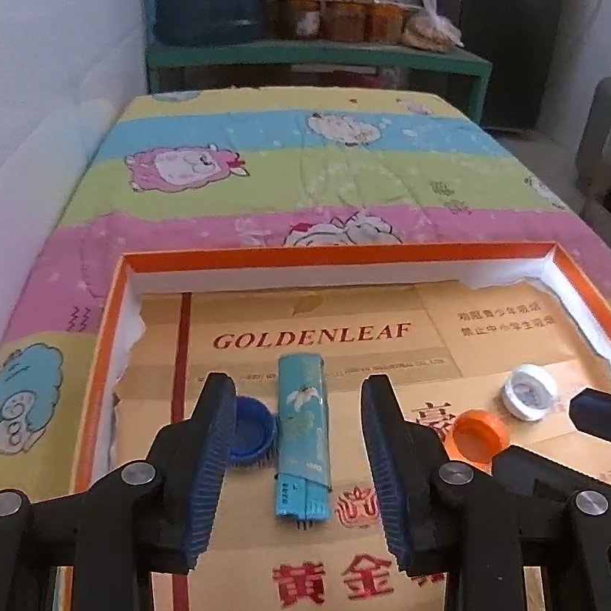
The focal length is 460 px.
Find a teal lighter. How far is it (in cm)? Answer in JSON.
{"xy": [303, 414], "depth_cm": 19.8}
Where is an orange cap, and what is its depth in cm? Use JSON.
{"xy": [479, 433], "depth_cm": 20.4}
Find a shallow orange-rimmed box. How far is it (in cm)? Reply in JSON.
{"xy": [475, 264], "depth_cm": 30.1}
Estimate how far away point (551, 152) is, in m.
2.003
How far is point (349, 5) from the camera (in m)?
0.940
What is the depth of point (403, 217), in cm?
37.5
